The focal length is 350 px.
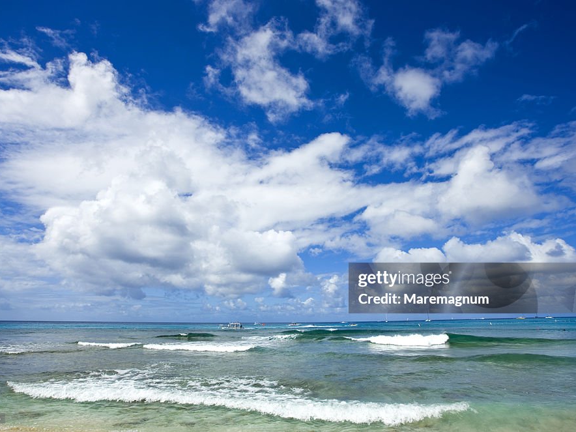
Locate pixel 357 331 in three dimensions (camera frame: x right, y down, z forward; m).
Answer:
(11.66, 19.70, 59.29)

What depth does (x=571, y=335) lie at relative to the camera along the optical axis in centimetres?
4516

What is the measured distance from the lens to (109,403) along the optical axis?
41.1 ft

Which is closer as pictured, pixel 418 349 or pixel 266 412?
pixel 266 412

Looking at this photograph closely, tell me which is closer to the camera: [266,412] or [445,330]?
[266,412]

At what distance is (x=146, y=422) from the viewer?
10271 millimetres

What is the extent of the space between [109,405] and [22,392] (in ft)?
16.0

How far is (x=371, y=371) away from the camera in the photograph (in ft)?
62.1

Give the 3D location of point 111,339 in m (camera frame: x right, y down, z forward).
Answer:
(-25.02, 17.62, 49.49)

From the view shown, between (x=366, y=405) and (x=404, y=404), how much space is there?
4.38 ft

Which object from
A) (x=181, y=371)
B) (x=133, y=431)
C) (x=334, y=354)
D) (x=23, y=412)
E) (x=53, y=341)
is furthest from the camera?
(x=53, y=341)

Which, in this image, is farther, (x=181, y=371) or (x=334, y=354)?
(x=334, y=354)

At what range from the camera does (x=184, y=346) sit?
3570 cm

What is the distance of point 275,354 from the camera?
2828 centimetres

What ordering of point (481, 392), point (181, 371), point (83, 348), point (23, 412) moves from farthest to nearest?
point (83, 348) > point (181, 371) > point (481, 392) > point (23, 412)

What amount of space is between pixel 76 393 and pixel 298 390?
28.8 ft

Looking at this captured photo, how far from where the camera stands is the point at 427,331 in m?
60.9

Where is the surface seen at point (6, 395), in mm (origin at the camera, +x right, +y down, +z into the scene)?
(-11124, 7112, 13706)

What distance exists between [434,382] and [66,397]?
1524cm

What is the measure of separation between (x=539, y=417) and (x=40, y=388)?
18.3 m

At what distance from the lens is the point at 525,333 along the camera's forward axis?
52.3 meters

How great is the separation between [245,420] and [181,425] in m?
1.87

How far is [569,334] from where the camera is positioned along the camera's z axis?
47742 mm
